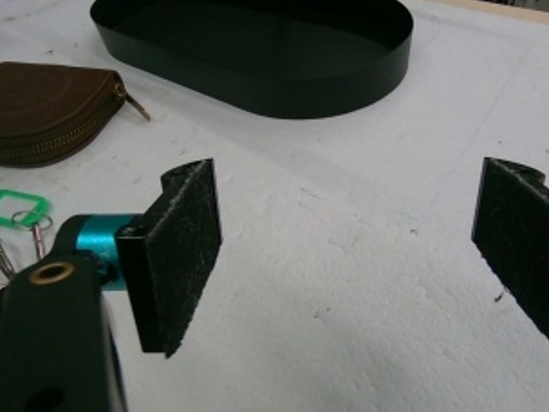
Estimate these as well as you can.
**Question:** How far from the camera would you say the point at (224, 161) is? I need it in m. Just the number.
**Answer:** 0.241

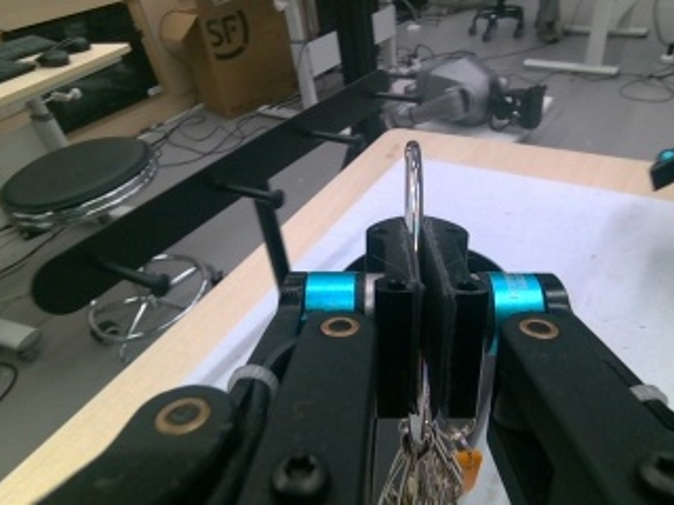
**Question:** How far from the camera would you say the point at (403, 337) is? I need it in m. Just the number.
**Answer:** 0.085

